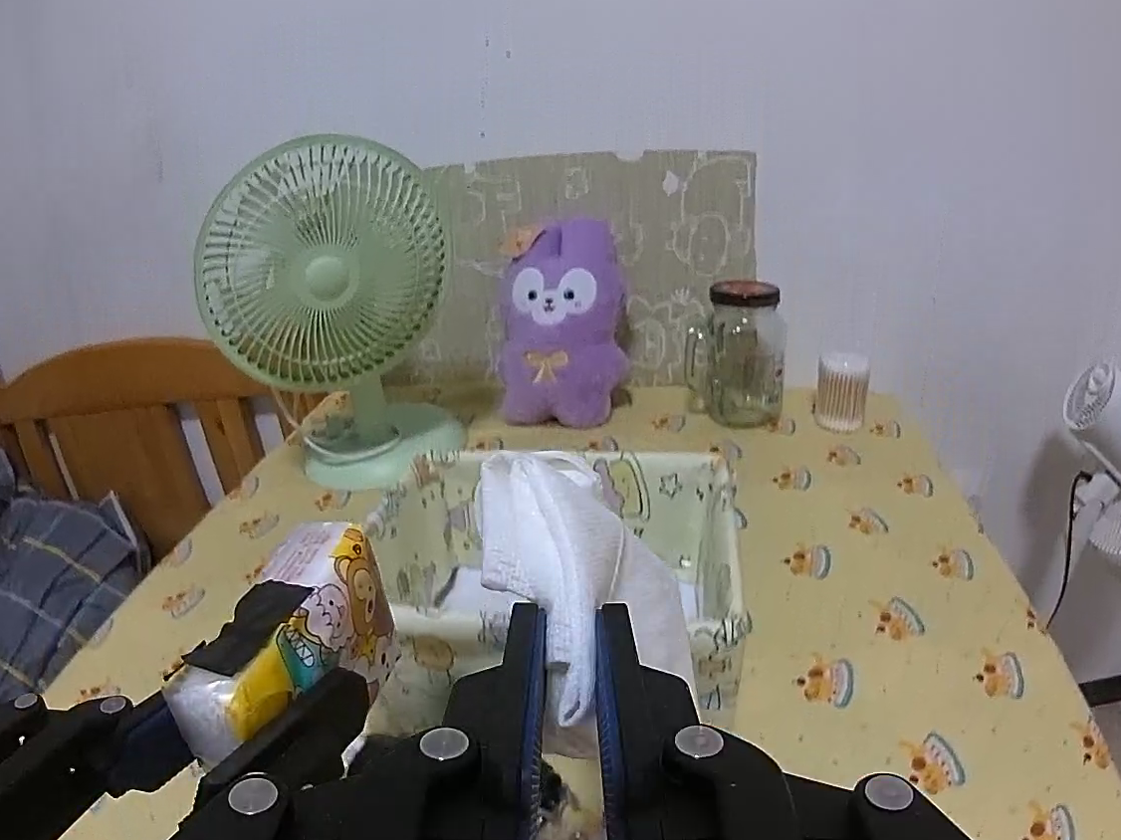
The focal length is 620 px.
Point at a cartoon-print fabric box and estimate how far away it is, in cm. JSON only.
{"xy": [678, 502], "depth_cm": 37.5}
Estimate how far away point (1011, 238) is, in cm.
56.8
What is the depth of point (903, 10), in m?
0.469
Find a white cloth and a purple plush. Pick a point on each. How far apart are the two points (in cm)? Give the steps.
White cloth: pixel (557, 547), depth ≈ 12.7 cm
Purple plush: pixel (561, 296), depth ≈ 61.6 cm
Difference across the image ≈ 19.3 cm
Depth difference = 61.6 - 12.7 = 48.9 cm
Straight-line distance = √(difference across the image² + depth difference²) = √(19.3² + 48.9²) = 52.6 cm
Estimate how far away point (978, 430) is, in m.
0.689
